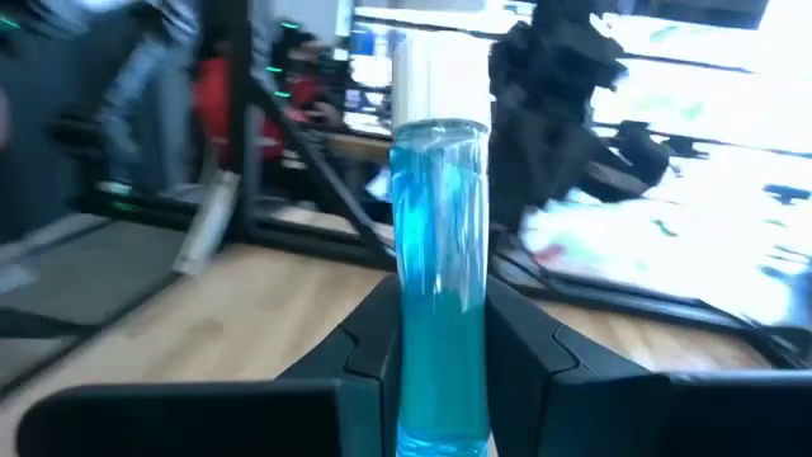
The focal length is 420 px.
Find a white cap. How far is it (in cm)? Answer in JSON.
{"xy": [442, 83], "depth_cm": 8.7}
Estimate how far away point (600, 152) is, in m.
0.302
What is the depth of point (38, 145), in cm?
219.4
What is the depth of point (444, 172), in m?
0.084
